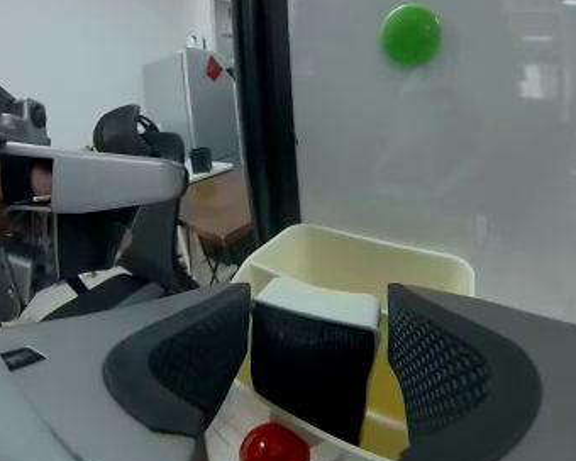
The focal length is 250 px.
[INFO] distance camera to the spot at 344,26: 12.8 centimeters
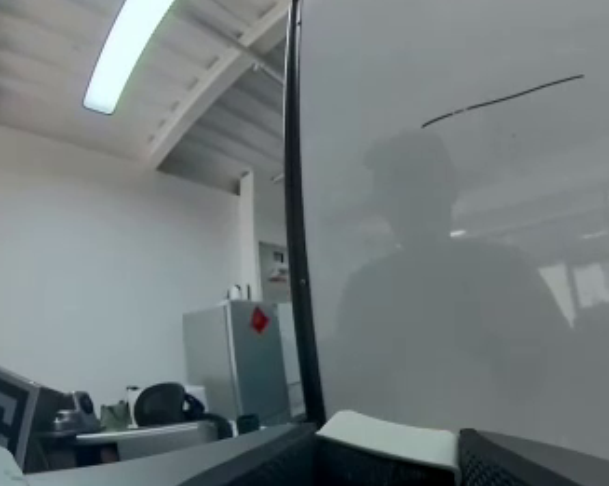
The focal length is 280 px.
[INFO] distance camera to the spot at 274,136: 301.5 centimeters
